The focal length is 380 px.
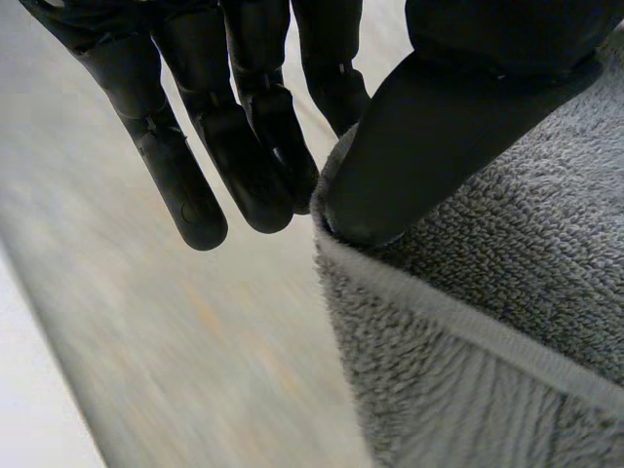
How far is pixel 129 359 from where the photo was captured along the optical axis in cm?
56.7

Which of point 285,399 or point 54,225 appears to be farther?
point 54,225

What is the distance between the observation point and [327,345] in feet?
1.770

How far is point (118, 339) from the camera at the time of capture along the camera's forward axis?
22.75 inches

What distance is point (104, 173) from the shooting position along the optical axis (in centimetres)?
65.6

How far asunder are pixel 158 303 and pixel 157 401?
14.0 cm

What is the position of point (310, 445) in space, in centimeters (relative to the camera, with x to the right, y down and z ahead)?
(-0.3, 27.4, 50.1)

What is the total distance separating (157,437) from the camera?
1.737 feet

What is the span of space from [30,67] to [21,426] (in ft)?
2.170

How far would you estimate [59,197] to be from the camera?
65.4cm

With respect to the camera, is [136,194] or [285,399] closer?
[285,399]

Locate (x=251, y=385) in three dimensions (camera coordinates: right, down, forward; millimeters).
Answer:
(-87, 208, 535)

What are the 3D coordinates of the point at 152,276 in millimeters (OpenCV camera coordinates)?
(-253, 62, 601)

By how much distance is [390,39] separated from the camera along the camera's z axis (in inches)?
33.69

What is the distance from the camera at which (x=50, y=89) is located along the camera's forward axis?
731 mm

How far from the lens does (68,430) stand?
1.740 feet

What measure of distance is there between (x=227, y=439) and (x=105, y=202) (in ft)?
1.397

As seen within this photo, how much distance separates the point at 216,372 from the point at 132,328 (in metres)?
0.153

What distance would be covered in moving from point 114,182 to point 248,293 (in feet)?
1.010

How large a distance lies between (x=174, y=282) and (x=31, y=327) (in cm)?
21.5
